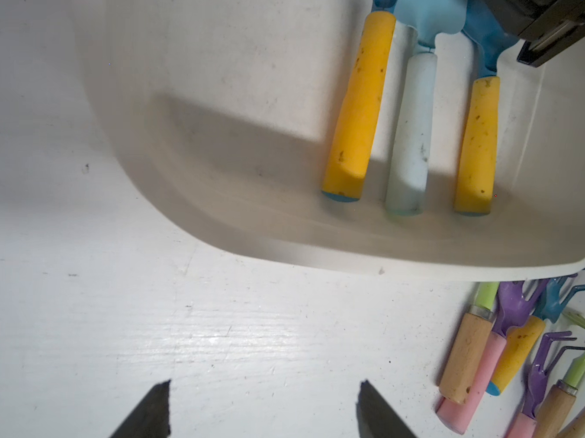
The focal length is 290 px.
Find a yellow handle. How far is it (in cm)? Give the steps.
Position in the image: (355, 112)
Endpoints: (343, 99), (379, 108)
Size in the image = sqrt((379 - 343)^2 + (108 - 99)^2) = 37 px
True size ≈ 2.3 cm
Distance from the camera = focal length * true size / size in the image = 290 * 2.3 / 37 = 18.0 cm
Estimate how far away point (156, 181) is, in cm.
8.6
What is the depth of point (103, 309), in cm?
15.9
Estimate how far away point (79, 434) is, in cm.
16.6
